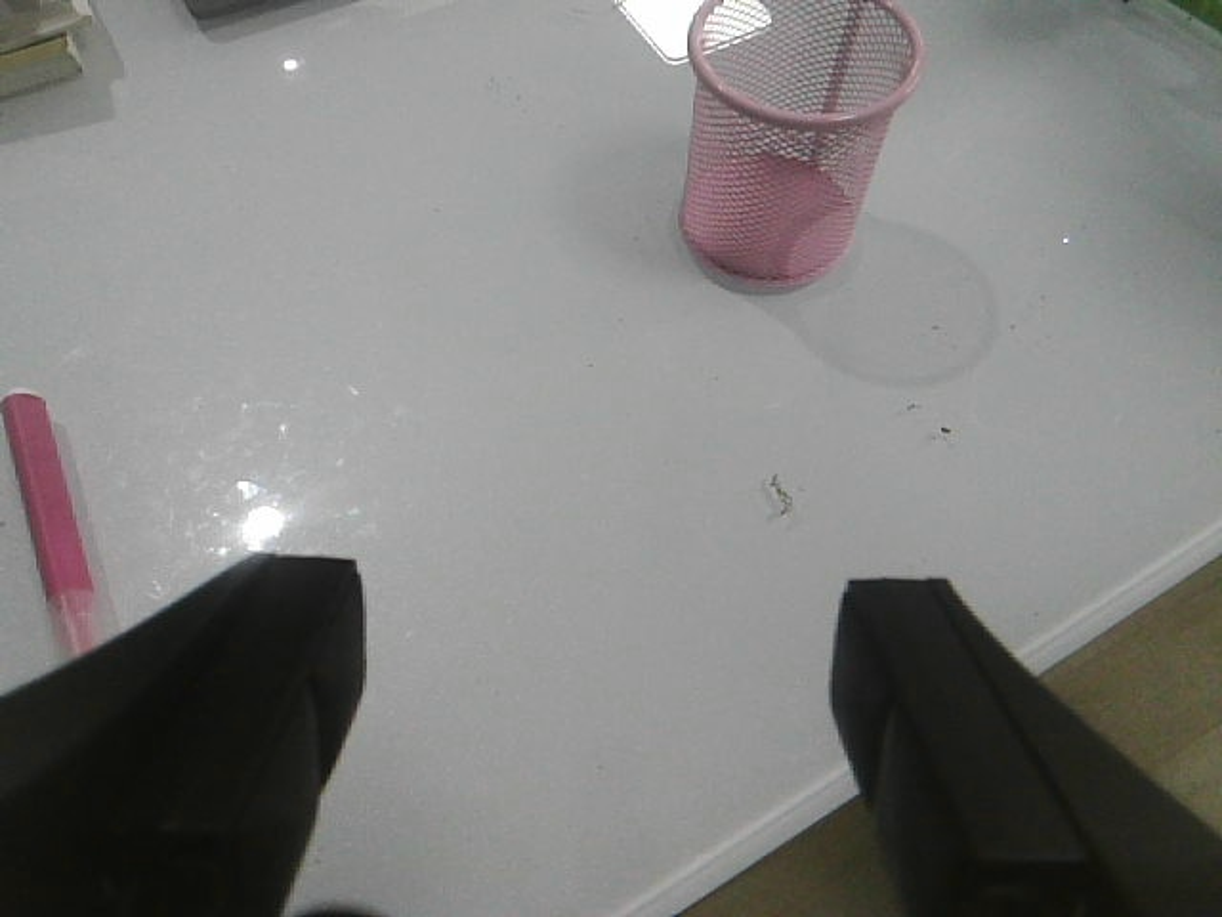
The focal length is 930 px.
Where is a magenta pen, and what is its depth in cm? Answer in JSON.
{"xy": [27, 421], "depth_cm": 36.9}
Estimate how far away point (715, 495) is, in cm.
36.8
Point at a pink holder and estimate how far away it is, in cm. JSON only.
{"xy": [804, 81], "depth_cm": 40.6}
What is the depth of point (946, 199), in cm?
45.1
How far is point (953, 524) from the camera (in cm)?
36.2
